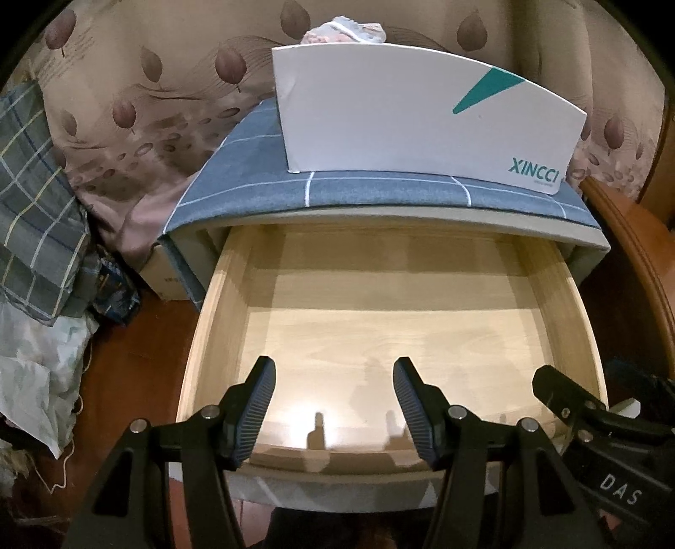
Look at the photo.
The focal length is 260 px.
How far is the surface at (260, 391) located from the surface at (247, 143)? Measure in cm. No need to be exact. 29 centimetres.
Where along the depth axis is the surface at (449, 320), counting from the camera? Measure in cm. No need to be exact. 29 centimetres.
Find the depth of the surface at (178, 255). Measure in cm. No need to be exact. 23 centimetres.
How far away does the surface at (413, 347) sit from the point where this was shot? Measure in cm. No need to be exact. 28 centimetres.
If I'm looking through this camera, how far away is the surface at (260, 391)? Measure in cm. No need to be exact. 10 centimetres.
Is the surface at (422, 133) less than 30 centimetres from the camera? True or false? True.
